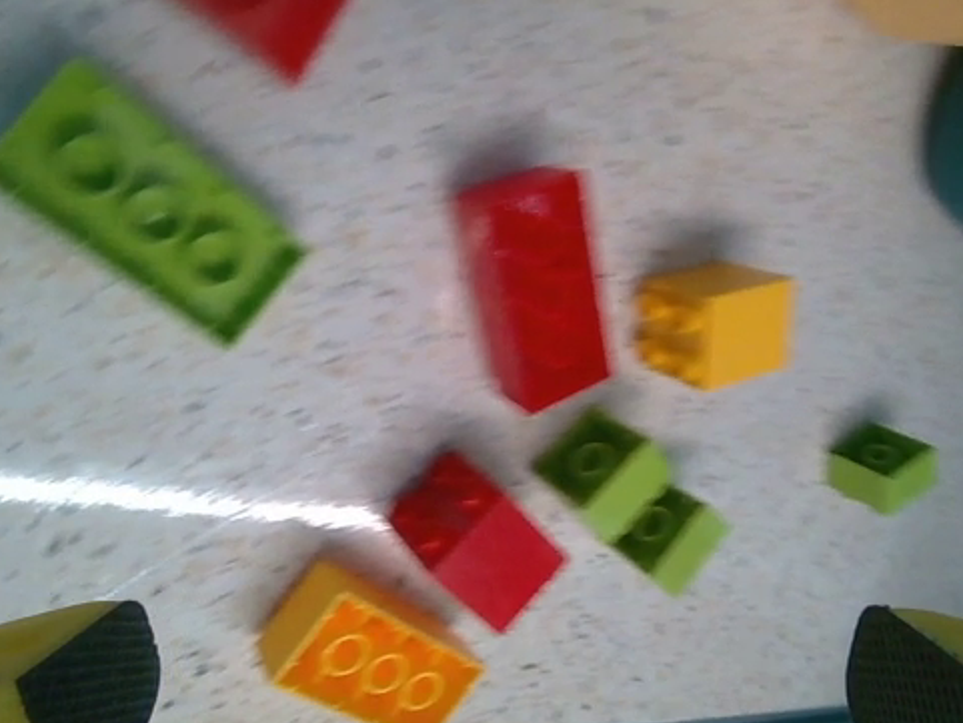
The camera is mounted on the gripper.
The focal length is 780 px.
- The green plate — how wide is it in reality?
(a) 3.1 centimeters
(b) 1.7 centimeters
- a
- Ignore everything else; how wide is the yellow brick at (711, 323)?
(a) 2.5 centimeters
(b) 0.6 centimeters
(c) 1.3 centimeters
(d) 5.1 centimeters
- d
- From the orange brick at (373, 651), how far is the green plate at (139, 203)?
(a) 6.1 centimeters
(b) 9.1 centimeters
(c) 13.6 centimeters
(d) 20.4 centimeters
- c
